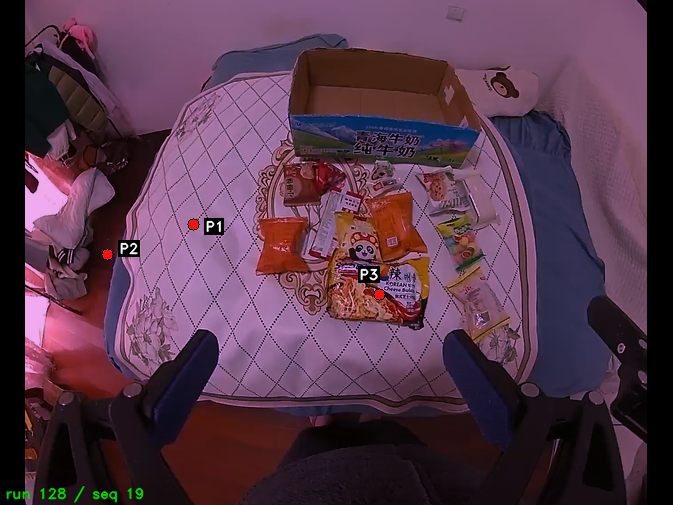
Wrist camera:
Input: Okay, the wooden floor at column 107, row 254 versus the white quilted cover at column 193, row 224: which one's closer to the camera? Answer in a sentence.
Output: In this photo, of the wooden floor at column 107, row 254 and the white quilted cover at column 193, row 224, the one closer to the camera is the white quilted cover.
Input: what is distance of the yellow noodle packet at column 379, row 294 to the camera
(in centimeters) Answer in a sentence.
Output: Looking through the camera, the yellow noodle packet at column 379, row 294 is about 56.0 centimeters away.
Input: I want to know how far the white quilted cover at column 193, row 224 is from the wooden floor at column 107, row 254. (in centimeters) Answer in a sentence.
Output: The Euclidean distance from the white quilted cover at column 193, row 224 to the wooden floor at column 107, row 254 measures 159.2 centimeters.
